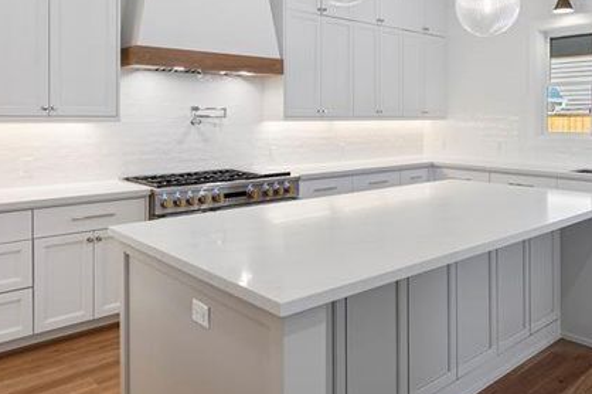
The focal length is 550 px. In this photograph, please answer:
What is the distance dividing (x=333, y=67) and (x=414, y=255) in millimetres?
3351

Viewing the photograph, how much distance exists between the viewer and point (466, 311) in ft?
8.53

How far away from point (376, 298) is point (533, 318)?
1.32m

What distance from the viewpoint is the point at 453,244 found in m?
1.97

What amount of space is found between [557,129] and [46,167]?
14.2 ft

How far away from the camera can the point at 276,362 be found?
5.17 feet

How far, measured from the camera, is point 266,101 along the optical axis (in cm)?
486

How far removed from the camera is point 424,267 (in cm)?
179

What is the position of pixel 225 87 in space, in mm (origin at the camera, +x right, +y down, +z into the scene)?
(-566, -940, 4658)

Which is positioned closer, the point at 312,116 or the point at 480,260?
the point at 480,260

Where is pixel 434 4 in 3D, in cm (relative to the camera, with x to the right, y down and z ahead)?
(153, -212, 567)

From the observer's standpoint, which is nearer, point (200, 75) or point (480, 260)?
point (480, 260)

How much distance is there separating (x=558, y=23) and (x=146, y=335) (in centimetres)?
442

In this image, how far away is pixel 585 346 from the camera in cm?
309

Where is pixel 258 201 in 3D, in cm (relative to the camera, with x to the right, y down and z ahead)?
(-25, 1, 416)

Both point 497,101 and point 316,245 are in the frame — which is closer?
point 316,245

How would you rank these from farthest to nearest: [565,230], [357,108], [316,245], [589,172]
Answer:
[357,108] → [589,172] → [565,230] → [316,245]

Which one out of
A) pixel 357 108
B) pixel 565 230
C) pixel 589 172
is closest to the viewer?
pixel 565 230

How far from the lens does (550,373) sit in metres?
2.83

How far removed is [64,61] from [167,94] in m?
0.93

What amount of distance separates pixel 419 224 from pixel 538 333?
4.21ft

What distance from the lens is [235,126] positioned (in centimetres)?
478

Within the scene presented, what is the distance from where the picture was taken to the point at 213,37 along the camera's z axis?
4.05 m
